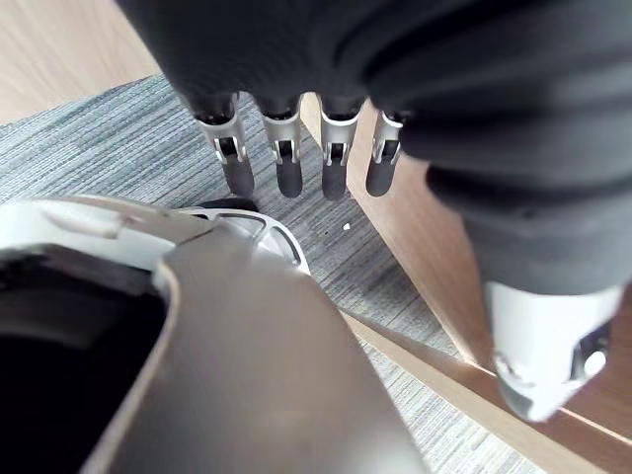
Looking at this photo, what's the depth of pixel (173, 241) in centimetres? Leave out the unit.
10.3
Along the viewing direction, how far away is pixel (82, 72) in centimetres? Leave out the unit.
40.5
Find the depth of pixel (9, 223). (in centimetres) Leave out the unit.
9.4
